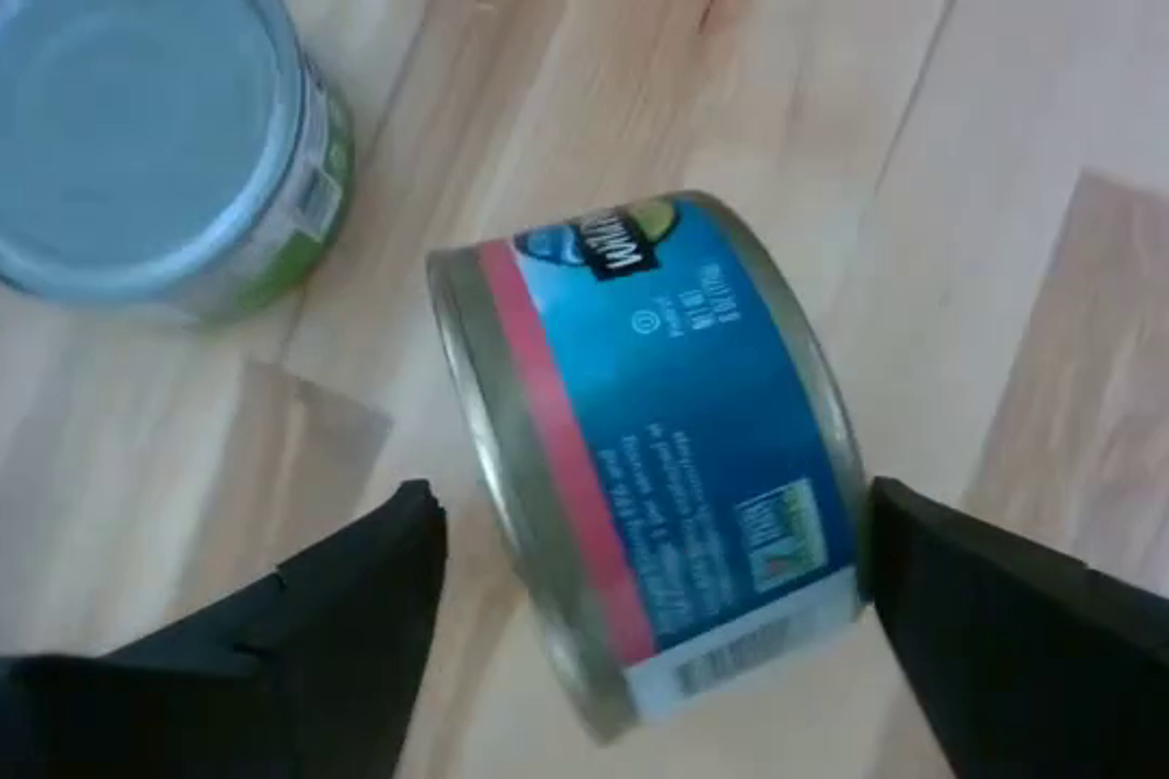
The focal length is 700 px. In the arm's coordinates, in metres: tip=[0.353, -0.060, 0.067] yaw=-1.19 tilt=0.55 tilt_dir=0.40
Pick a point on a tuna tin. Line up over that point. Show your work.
Tuna tin: at (654, 410)
Going straight down, the gripper lands at: (651, 518)
Error right in the picture ~ -0.002 m
Error up in the picture ~ 0.012 m
Picture right, in the arm's axes = (cos(yaw), sin(yaw)) = (cos(-1.19), sin(-1.19)) = (0.372, -0.928)
Picture up, in the arm's axes = (-sin(yaw), cos(yaw)) = (0.928, 0.372)
Move = error right * picture right + error up * picture up = -0.002 * (0.372, -0.928) + 0.012 * (0.928, 0.372) = (0.010, 0.006) m
Goal = tip + move = (0.353, -0.060) + (0.010, 0.006) = (0.363, -0.054) m
Length of the move = sqrt(0.010**2 + 0.006**2) = 0.012 m
Lined up to begin with (within 0.02 m)? 0.012 < 0.02, so yes
